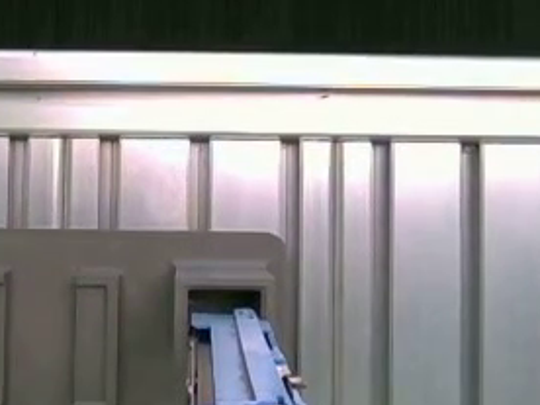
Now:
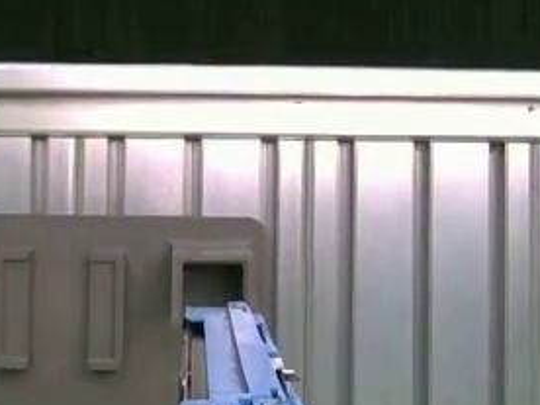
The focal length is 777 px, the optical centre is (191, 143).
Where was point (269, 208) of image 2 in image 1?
[289, 222]
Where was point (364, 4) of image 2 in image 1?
[379, 2]
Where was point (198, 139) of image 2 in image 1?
[206, 140]
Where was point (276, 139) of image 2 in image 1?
[298, 140]
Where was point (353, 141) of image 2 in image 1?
[389, 143]
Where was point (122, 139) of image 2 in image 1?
[116, 140]
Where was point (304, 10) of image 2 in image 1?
[315, 8]
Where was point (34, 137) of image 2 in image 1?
[13, 138]
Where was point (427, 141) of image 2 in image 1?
[477, 143]
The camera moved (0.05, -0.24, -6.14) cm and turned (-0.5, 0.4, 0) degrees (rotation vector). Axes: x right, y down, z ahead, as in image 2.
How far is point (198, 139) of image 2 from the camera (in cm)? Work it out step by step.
Same point in image 1: (206, 140)
Lens distortion: small
Without the rotation = (206, 140) rotated by (0.5, -0.4, 0) degrees = (201, 133)
Parallax in y = 133 - 139 = -6 px, too small to triangulate
Estimated depth ~ 40.1 cm
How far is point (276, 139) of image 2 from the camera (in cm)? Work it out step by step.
Same point in image 1: (298, 140)
Lens distortion: small
Without the rotation = (298, 140) rotated by (0.5, -0.4, 0) degrees = (292, 133)
Parallax in x = 292 - 276 = 16 px
Pixels from centre = 292 - 191 = 101 px
Depth = (focal length * move right - pixels from centre * move ahead) / parallax = (777 * 0.05 - 101 * (-6.14)) / 16 = (38.85 - (-620.14)) / 16 = 658.99 / 16 = 41.2 cm
